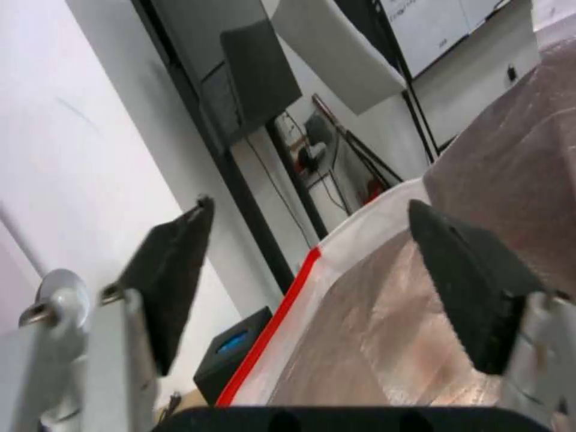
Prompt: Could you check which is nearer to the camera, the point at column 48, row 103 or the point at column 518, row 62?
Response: The point at column 48, row 103

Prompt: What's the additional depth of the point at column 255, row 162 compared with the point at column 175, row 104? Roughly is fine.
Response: 0.31 m

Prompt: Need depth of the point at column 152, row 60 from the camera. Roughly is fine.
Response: 0.82 m

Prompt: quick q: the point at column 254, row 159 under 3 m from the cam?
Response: Yep

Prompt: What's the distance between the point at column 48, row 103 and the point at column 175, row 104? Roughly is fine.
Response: 0.30 m

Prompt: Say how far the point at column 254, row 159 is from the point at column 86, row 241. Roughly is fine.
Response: 0.59 m

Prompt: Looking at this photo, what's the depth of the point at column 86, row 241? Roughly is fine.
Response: 0.84 m

